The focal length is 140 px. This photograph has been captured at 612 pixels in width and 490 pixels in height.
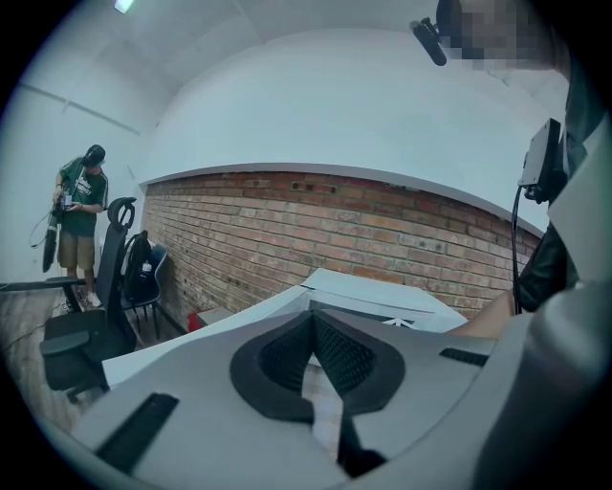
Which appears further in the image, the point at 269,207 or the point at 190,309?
the point at 190,309

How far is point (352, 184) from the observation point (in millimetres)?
642

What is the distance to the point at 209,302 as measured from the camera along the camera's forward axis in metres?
0.862

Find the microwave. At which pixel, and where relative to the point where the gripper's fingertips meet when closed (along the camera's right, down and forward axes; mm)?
[383,292], offset (230, 105, 300)

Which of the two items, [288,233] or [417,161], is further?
[288,233]

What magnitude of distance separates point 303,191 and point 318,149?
21.9 cm

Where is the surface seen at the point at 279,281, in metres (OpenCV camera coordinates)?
(-0.145, 0.204, 0.716)

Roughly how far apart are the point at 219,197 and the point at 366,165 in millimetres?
891

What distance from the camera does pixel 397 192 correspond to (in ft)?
1.925

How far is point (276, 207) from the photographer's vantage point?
2.418 feet

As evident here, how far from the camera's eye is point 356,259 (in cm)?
62.7

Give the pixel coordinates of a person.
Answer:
(81, 206)

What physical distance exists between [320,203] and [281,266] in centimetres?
36.8

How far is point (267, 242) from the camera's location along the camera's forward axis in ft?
2.434

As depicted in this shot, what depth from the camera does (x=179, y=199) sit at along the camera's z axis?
100.0 cm

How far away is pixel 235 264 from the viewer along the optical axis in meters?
0.795

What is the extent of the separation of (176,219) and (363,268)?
4.869 feet

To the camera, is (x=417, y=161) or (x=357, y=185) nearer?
(x=417, y=161)

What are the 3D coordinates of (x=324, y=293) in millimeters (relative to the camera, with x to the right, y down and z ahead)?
(41, 128, 346)
